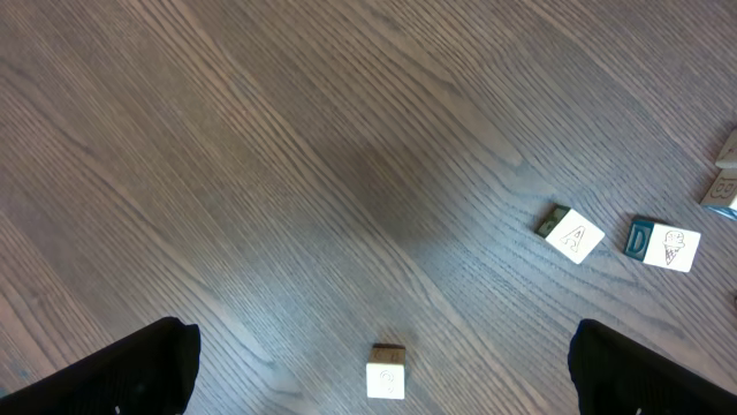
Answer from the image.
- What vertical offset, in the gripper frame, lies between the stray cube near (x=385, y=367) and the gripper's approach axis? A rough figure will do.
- 0.18 meters down.
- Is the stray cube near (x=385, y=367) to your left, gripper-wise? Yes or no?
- no
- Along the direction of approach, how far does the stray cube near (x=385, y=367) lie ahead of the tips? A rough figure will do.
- 0.14 meters.
